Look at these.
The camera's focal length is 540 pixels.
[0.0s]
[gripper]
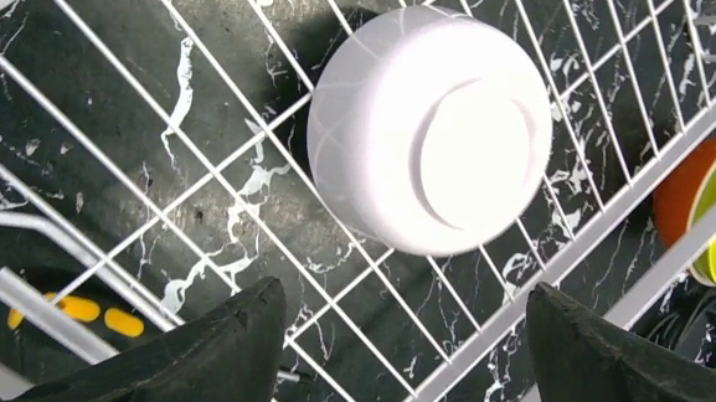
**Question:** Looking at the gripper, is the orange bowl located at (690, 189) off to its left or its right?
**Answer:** right

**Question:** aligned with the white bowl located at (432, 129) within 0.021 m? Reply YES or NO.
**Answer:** YES

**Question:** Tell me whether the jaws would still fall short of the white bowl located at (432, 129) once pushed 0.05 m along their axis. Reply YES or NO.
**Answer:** YES

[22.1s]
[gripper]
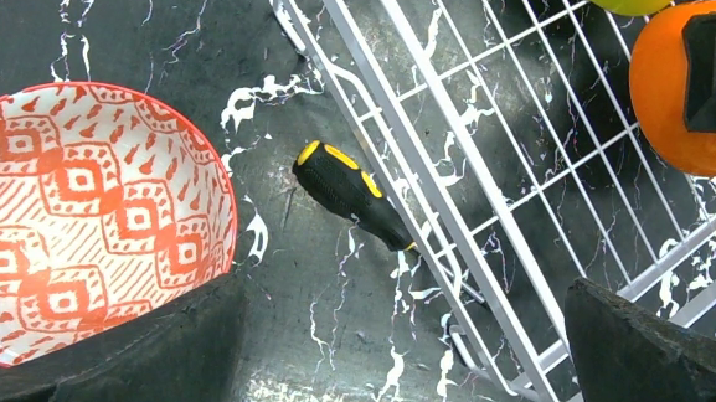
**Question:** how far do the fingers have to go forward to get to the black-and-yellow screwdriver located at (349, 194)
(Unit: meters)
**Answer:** 0.125 m

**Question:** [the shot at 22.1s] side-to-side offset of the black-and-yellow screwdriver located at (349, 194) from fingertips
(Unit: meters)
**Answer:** 0.033 m to the left

